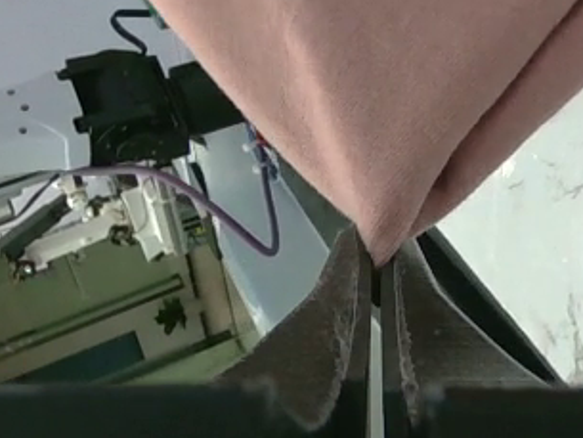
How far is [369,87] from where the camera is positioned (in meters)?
0.13

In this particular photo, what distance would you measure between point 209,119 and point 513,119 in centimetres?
51.2

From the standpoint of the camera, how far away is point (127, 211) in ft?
5.44

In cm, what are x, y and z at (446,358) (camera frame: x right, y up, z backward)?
(1.7, -1.6, -8.4)

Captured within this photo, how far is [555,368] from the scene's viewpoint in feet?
1.11

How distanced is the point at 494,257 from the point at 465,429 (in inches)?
13.17

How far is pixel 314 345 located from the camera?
91 millimetres

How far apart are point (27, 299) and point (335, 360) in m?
6.14

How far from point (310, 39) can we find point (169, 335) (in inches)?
235.80

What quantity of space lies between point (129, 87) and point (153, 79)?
2.3 centimetres

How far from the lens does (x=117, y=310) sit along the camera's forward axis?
5.99 metres

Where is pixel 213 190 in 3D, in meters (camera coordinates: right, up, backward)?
(-0.104, 0.041, -1.043)

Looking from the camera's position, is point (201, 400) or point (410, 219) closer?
point (201, 400)

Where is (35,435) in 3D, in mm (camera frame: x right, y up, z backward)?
(-11, -9, -36)

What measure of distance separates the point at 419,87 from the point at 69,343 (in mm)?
6199

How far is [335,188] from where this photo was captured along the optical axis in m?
0.14

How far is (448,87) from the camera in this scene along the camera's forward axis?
130 millimetres

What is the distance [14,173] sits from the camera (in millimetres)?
577

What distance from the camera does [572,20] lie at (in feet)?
0.43

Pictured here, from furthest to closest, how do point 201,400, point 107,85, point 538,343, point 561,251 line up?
1. point 107,85
2. point 538,343
3. point 561,251
4. point 201,400

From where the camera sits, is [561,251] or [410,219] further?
[561,251]

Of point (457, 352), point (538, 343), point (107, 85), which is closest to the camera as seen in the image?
point (457, 352)

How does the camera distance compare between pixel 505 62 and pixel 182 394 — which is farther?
pixel 505 62
